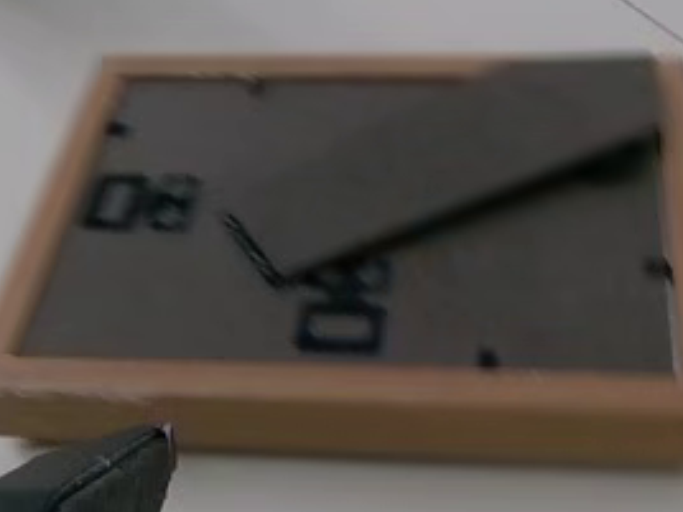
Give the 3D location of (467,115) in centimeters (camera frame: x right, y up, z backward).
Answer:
(3.1, 3.3, -24.6)

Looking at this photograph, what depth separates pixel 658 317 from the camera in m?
0.202

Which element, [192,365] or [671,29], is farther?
[671,29]

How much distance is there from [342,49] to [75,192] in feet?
0.330

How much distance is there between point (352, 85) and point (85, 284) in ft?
0.284

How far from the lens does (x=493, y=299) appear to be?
8.26 inches

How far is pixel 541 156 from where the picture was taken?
23.3cm

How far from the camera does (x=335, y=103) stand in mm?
262

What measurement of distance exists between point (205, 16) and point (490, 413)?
0.190 metres

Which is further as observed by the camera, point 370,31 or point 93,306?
point 370,31

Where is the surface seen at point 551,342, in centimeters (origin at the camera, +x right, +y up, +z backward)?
(4.3, -1.8, -20.1)

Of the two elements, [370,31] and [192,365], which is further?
[370,31]

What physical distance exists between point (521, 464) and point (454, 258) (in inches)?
1.84

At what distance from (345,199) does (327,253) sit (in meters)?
0.017

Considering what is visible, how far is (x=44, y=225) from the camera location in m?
0.244

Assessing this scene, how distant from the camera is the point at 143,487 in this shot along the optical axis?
3.64 inches

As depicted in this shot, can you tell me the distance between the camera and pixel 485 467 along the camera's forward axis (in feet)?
0.682

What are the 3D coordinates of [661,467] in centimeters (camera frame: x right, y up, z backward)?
(6.6, -4.3, -19.9)

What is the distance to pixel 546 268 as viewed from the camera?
0.214 metres

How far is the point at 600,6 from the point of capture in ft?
1.020
